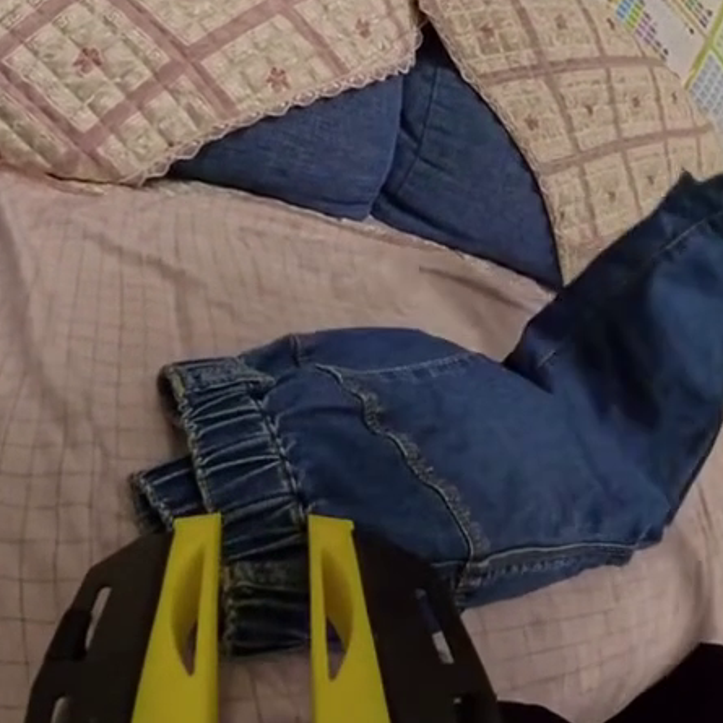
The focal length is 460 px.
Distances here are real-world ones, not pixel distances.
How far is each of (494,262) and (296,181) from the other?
24.99 inches

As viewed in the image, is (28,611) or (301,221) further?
(301,221)

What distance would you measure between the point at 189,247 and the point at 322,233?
30.8cm

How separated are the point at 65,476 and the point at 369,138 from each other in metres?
0.985

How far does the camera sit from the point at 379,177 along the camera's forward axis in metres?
1.141

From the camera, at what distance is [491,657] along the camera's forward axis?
39.7 centimetres

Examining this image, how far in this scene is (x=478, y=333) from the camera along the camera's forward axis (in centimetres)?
90.5

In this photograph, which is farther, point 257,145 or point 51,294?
point 257,145

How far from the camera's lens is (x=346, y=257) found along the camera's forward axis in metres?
0.889

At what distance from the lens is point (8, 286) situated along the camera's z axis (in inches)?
18.67

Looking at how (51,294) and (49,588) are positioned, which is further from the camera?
(51,294)

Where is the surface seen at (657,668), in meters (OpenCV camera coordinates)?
(0.518, 0.434, 0.560)

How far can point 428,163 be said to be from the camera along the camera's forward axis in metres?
1.166

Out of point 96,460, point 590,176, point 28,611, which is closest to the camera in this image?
point 28,611

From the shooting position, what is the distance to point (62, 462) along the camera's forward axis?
0.337 metres

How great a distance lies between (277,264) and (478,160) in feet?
2.273

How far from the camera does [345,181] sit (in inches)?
42.12

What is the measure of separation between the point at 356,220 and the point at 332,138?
0.758 ft

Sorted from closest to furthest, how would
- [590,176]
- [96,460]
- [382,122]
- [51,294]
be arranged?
[96,460] < [51,294] < [382,122] < [590,176]

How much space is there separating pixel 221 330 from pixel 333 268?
31.3 cm

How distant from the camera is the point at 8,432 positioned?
33.3 centimetres

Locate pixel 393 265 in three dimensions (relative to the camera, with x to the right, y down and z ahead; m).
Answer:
(0.067, -0.194, 0.948)

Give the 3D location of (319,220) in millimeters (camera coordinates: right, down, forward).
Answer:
(-81, -307, 1001)
